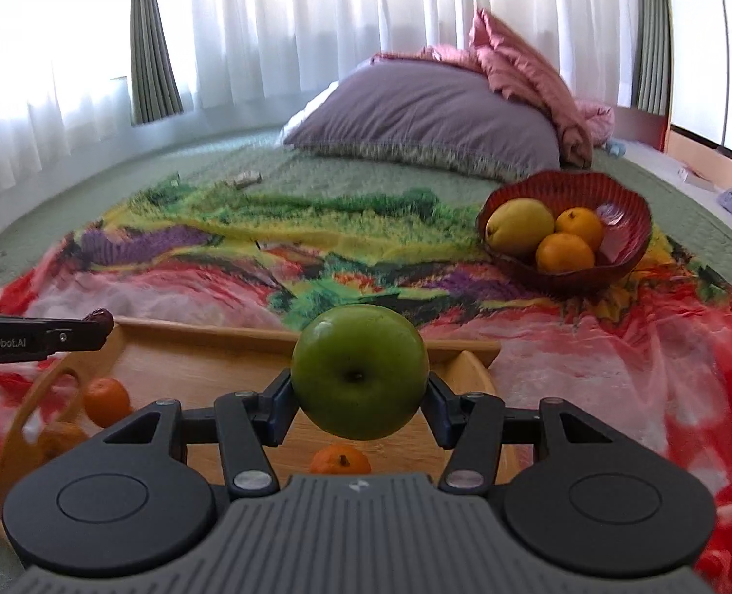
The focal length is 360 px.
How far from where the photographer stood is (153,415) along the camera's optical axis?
0.248ft

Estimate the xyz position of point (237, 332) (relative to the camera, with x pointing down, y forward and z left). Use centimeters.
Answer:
(3.0, 29.1, 10.7)

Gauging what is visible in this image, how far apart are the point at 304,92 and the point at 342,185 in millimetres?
980

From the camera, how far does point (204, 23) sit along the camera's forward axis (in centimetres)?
116.1

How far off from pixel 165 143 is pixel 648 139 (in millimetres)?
2304

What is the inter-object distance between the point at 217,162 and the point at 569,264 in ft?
3.158

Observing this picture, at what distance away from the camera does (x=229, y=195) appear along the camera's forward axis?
24.66 inches

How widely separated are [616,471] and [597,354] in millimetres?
263

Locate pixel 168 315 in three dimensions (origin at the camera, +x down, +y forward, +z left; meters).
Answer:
(0.021, 0.341, 0.206)

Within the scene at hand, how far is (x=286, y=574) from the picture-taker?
3.7 centimetres

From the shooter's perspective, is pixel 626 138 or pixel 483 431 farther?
pixel 626 138

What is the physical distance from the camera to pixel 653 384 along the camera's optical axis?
22.0cm

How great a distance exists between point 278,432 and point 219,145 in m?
1.389

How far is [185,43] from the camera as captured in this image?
1215 mm

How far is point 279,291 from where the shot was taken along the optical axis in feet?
1.213

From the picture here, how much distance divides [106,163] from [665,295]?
5.985 feet

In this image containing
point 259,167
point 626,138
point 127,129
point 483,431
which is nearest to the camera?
point 483,431

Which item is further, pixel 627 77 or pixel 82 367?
pixel 627 77

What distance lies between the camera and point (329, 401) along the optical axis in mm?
114

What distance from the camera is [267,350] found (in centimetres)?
29.0

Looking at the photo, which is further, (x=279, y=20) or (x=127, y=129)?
(x=127, y=129)

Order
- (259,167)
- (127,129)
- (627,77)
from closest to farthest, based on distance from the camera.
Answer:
1. (259,167)
2. (627,77)
3. (127,129)

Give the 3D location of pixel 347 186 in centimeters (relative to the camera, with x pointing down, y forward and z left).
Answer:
(-20.6, 65.8, 3.5)
